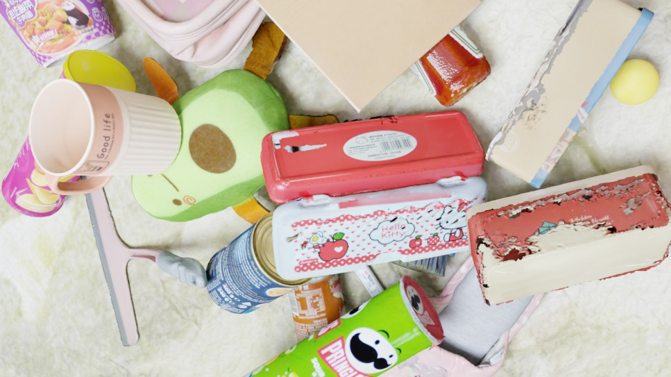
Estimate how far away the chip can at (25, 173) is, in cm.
69.5
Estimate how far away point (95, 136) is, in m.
0.553
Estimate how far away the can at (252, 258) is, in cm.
63.6
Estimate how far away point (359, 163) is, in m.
0.539
